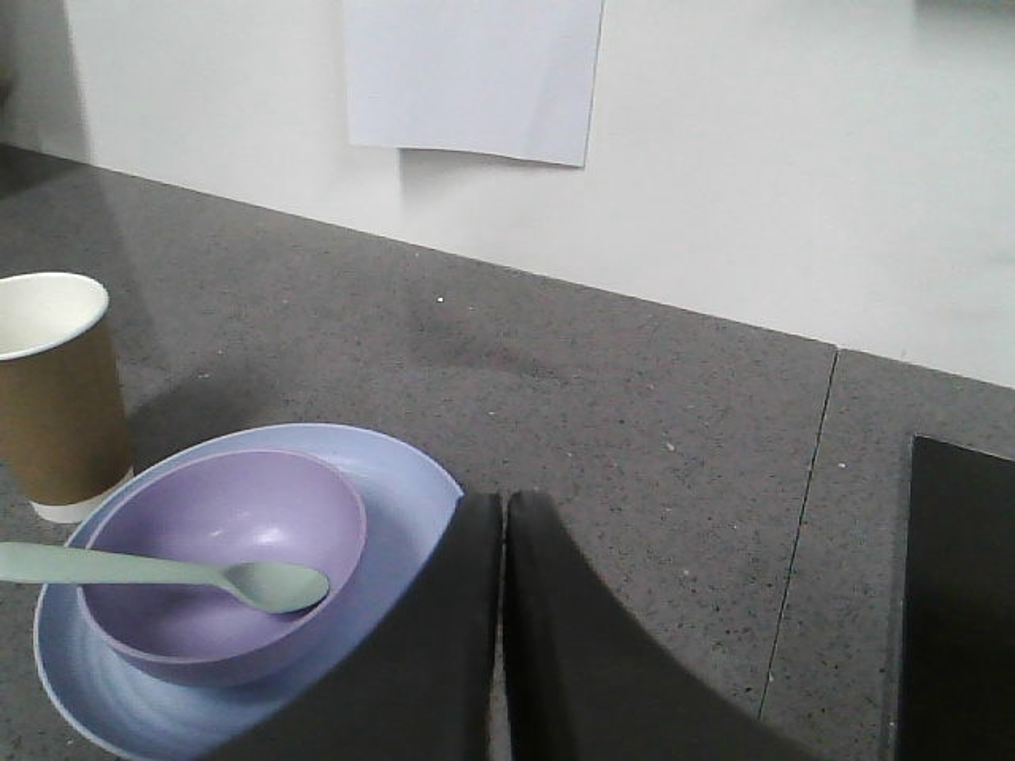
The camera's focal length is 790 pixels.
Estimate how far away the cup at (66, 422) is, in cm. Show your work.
Physical size: about 14.4 cm
Edges: (66, 273), (66, 522)
Apparent size = 522 - 273 = 249 px
Depth = focal length * physical size / apparent size = 790 * 14.4 / 249 = 45.7 cm
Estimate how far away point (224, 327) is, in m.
0.647
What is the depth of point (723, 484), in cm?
50.6
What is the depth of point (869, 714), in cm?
37.7
